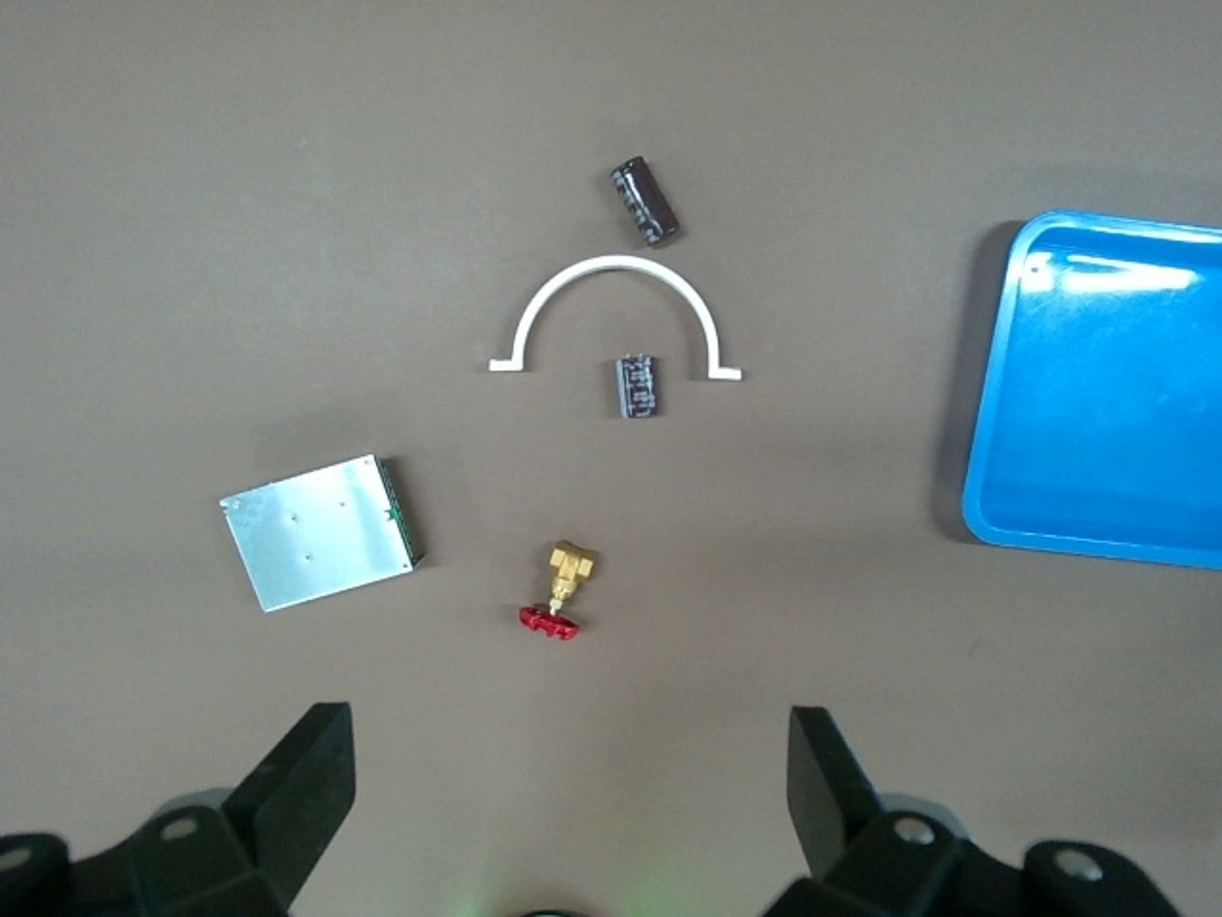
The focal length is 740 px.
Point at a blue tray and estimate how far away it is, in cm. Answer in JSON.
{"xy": [1096, 449], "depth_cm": 62.0}
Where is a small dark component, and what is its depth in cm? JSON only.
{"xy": [634, 182], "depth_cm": 55.5}
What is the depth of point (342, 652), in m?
0.64
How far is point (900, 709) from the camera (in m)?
0.66
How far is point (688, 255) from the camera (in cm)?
59.1
